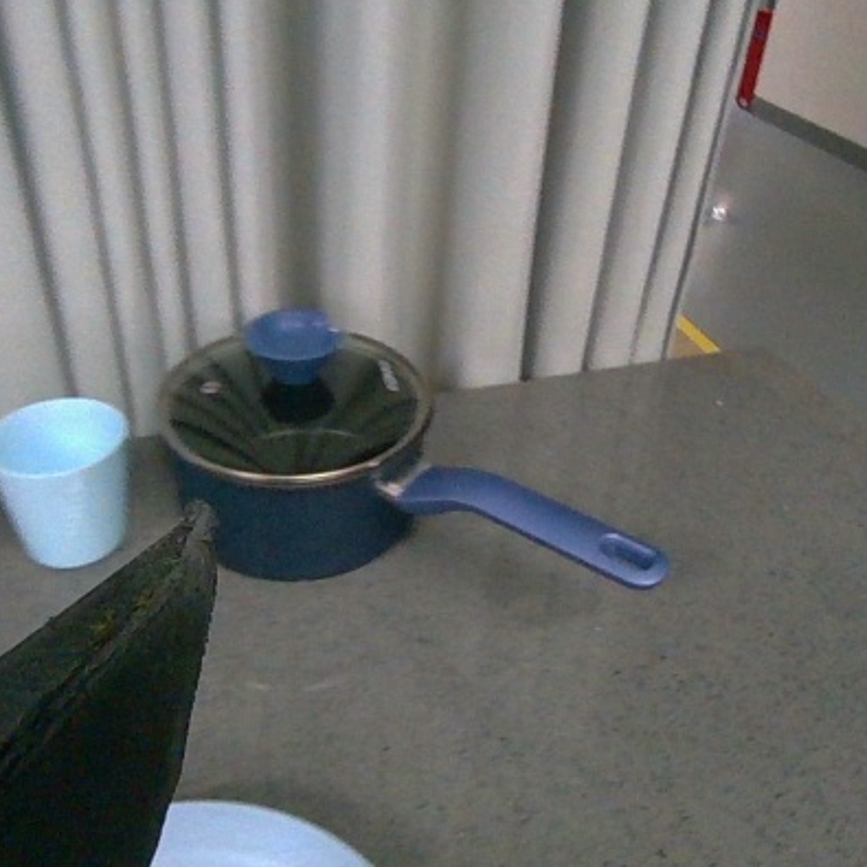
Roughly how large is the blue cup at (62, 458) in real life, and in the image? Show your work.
Actual size ≈ 10.3 cm
Edge pixels: (37, 403), (106, 555)
Apparent size = √((106 − 37)² + (555 − 403)²) = 167 px
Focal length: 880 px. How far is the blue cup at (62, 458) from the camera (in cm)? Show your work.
Depth = focal length × actual size / apparent size = 880 × 10.3 / 167 = 54.3 cm
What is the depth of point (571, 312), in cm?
75.2
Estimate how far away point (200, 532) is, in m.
0.100
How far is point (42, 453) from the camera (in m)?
0.533
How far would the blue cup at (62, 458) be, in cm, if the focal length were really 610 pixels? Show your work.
Depth = focal length × actual size / apparent size = 610 × 10.3 / 167 = 37.6 cm
